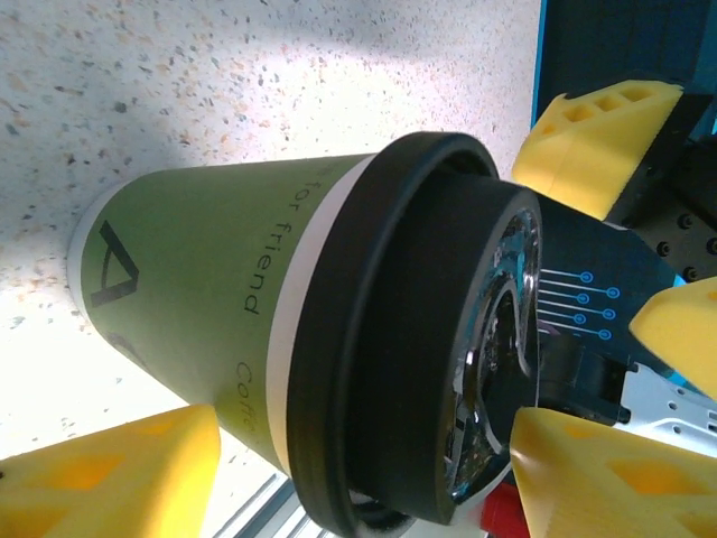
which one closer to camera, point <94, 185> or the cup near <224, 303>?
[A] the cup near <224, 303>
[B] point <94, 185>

[A]

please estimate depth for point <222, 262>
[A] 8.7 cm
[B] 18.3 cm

[A]

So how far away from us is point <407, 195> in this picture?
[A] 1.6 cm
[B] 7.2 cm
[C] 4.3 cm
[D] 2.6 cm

[B]

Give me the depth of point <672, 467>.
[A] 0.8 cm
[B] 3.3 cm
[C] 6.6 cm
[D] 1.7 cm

[C]

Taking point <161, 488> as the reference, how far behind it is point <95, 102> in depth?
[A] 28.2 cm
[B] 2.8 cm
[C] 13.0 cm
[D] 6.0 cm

[D]

